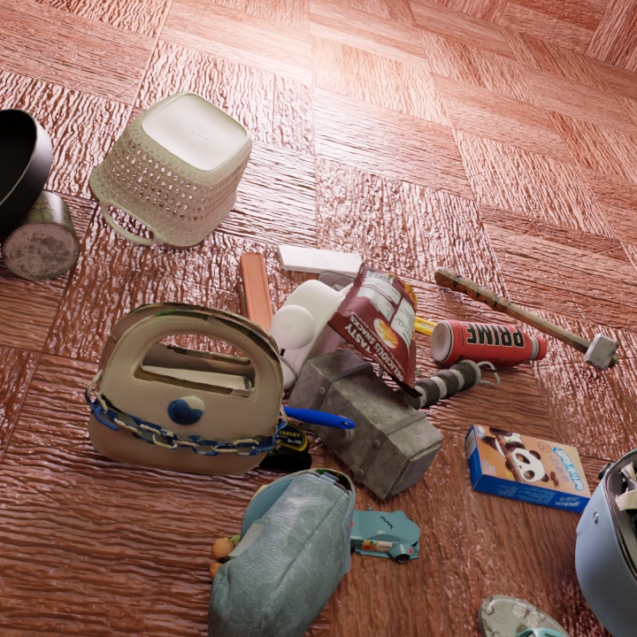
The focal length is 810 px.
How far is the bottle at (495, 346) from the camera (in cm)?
118.4
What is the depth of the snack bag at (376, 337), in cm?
99.1
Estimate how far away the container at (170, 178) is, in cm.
118.8
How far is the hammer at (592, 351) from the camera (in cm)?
127.5
